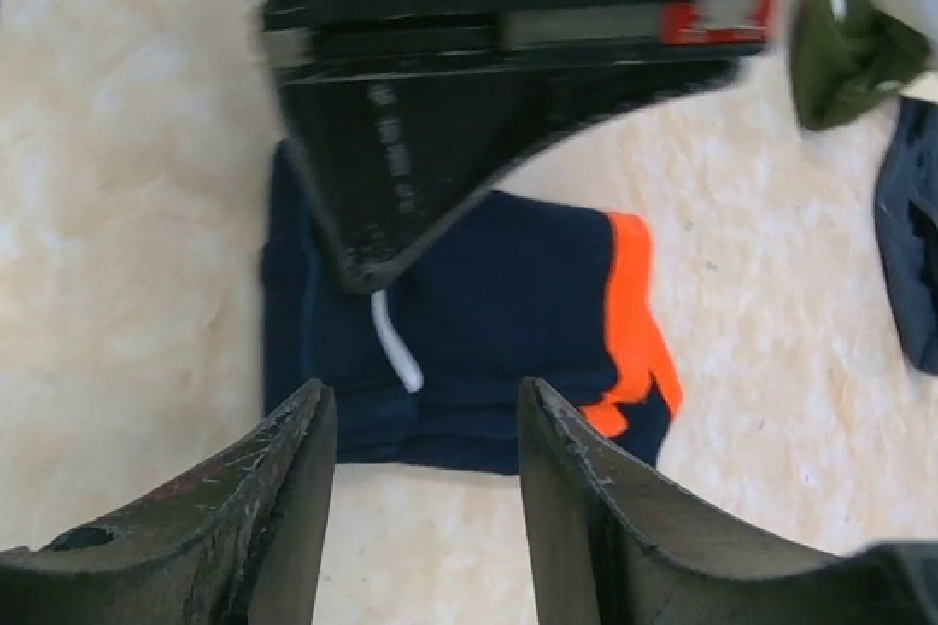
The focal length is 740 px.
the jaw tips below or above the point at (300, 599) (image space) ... above
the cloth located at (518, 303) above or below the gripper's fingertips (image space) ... above
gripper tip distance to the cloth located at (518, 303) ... 114mm
